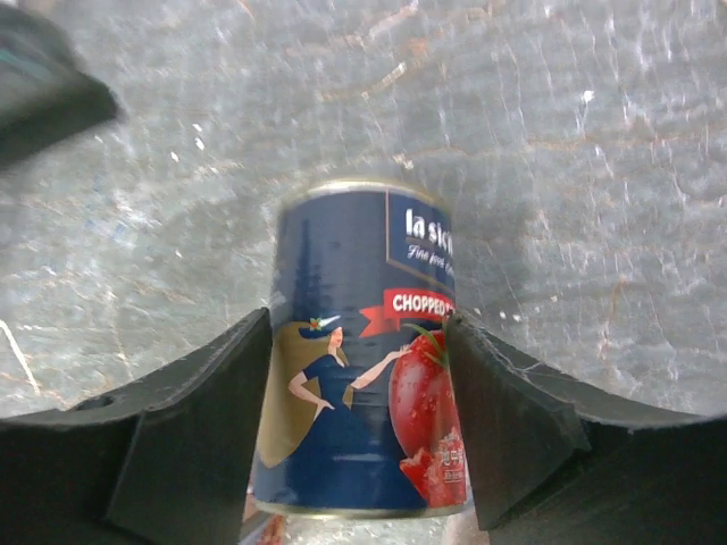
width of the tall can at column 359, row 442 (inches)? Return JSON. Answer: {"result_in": 2.2}
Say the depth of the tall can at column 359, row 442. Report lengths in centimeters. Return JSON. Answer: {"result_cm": 12.4}
